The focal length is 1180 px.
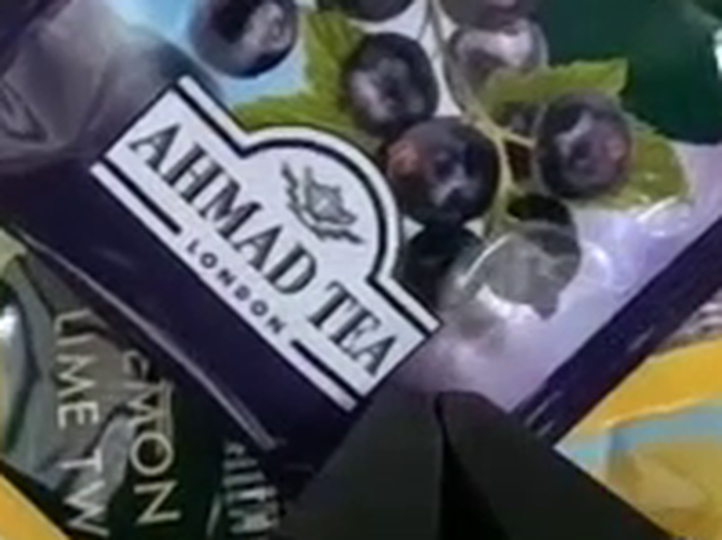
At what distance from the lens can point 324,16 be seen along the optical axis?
0.106m

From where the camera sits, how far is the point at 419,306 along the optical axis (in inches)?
4.12

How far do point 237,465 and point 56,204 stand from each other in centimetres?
2.9

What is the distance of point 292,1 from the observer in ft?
0.347

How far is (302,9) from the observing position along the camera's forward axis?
0.106m

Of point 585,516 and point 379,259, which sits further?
point 379,259

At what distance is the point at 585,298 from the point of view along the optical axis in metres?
0.105

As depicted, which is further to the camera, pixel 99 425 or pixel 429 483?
pixel 99 425

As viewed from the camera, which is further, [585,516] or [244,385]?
[244,385]

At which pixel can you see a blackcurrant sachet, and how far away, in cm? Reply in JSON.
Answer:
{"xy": [433, 38], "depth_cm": 10.5}

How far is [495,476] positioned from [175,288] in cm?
3.5

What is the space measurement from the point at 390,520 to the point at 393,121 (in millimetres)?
41

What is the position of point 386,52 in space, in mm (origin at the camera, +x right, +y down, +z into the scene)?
(2, -20, 105)

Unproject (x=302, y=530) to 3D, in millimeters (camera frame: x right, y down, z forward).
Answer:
(-4, 17, 75)

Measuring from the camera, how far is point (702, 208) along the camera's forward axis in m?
0.105

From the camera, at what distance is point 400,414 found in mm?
98

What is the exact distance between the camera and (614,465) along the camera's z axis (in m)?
0.104

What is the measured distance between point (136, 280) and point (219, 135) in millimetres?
15
